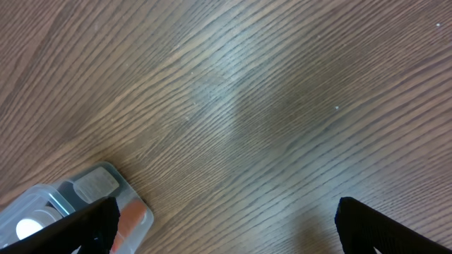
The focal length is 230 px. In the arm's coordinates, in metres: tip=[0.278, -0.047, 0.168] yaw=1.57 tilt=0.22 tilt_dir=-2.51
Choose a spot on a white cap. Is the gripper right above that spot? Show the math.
White cap: at (44, 216)
Where the gripper would land: (245, 118)
Error right in the image ~ -0.179 m
Error up in the image ~ -0.077 m
Image right, in the arm's axes = (cos(yaw), sin(yaw)) = (cos(1.57), sin(1.57)) = (0.001, 1.000)
Image up, in the arm's axes = (-sin(yaw), cos(yaw)) = (-1.000, 0.001)
Move = error right * image right + error up * image up = -0.179 * (0.001, 1.000) + (-0.077) * (-1.000, 0.001) = (0.077, -0.179) m
Goal = tip + move = (0.278, -0.047) + (0.077, -0.179) = (0.355, -0.226) m
Length of the move = sqrt(0.077**2 + (-0.179)**2) = 0.195 m
Lined up (within 0.02 m)? 0.195 >= 0.02, so no
